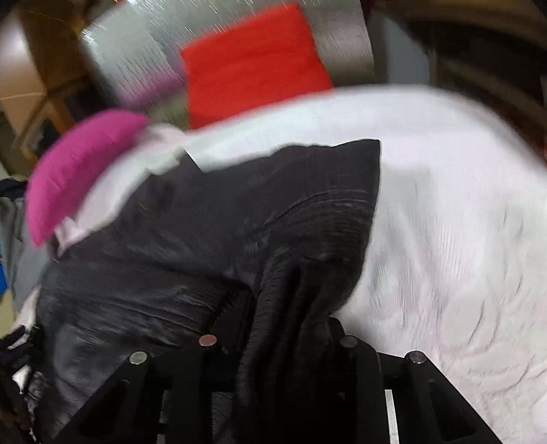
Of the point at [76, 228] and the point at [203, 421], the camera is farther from the point at [76, 228].
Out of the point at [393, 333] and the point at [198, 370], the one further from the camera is the point at [393, 333].
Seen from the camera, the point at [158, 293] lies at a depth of fourteen centimetres.
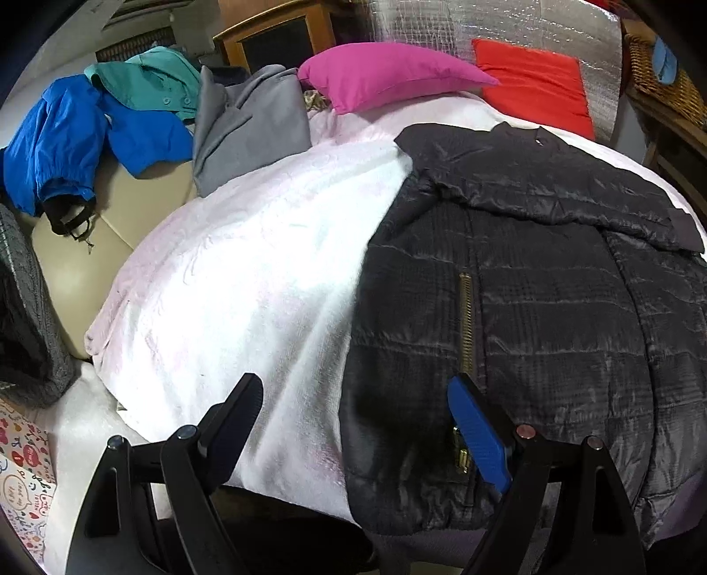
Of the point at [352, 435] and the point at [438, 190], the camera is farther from the point at [438, 190].
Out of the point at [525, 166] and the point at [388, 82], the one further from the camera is the point at [388, 82].
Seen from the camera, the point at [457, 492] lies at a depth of twelve centimetres.
